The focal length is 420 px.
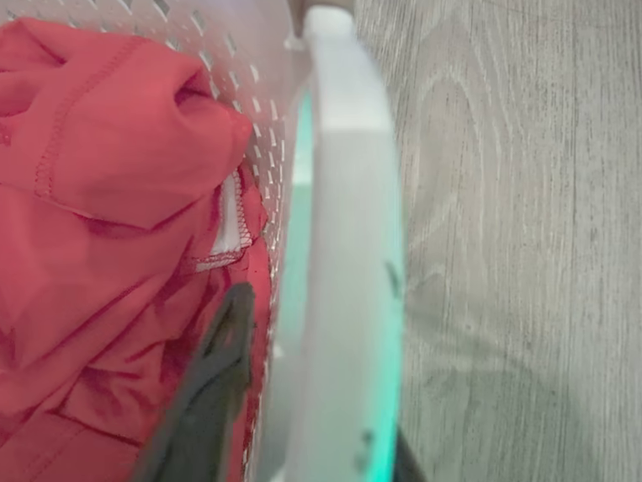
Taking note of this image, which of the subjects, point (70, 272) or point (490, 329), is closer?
point (70, 272)

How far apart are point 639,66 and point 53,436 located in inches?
13.38

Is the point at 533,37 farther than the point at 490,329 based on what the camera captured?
Yes

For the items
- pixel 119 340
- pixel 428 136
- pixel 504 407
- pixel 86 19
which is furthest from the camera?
pixel 428 136

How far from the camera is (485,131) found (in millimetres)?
233

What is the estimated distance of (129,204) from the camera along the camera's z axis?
128 mm

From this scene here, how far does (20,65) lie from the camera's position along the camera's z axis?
128 mm

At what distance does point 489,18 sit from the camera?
244 mm

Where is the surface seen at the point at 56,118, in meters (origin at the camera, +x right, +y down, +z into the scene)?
(-0.078, -0.036, 0.113)

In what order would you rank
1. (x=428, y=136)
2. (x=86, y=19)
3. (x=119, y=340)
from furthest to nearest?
(x=428, y=136) > (x=119, y=340) > (x=86, y=19)

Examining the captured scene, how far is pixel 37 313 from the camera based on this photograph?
0.428ft

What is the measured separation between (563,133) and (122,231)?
22.8 centimetres

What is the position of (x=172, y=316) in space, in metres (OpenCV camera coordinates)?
(-0.058, 0.030, 0.158)

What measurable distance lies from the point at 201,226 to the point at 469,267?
0.139 m

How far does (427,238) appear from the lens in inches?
8.71

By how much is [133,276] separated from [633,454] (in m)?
0.241

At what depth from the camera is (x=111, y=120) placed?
114 millimetres

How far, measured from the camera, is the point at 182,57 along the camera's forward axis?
12.3 cm

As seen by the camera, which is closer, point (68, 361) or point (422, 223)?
point (68, 361)

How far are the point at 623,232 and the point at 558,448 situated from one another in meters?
0.113

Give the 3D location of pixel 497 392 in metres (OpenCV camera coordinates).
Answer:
(0.084, 0.072, 0.211)

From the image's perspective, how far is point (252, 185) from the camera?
165 millimetres

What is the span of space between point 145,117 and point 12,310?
8.2 cm
